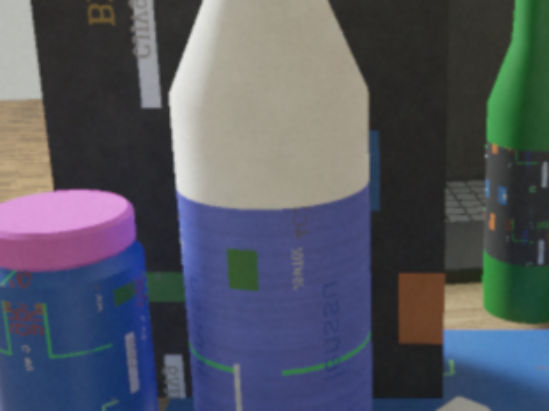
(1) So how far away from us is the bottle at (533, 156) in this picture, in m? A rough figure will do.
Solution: 0.54 meters
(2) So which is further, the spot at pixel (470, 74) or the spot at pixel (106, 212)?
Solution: The spot at pixel (470, 74)
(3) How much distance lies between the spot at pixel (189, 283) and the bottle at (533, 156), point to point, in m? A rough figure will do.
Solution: 0.26 meters
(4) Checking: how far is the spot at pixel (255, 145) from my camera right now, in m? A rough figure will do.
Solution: 0.33 meters
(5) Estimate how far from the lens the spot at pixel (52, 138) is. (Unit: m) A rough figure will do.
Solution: 0.48 meters
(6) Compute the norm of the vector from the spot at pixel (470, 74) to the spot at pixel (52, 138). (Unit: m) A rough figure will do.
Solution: 0.50 meters
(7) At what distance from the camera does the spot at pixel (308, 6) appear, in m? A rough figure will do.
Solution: 0.34 meters
